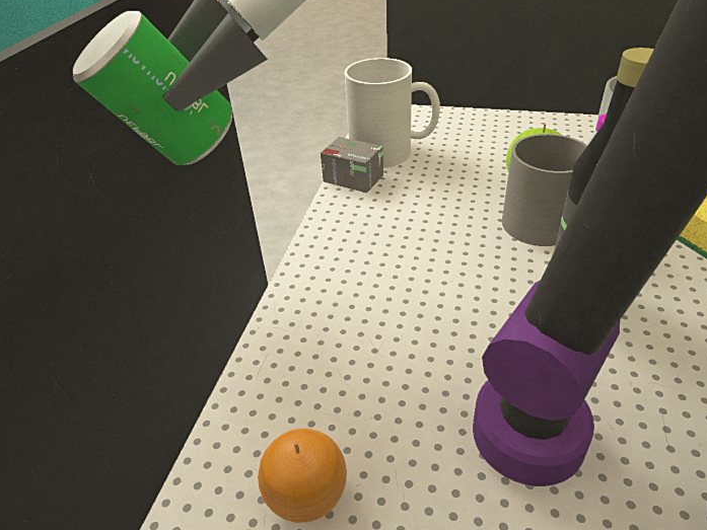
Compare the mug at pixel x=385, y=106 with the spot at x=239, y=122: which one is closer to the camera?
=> mug at pixel x=385, y=106
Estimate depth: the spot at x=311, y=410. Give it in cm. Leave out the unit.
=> 45.0
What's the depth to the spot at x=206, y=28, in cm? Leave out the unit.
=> 48.9
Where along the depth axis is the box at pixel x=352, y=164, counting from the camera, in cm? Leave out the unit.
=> 67.0
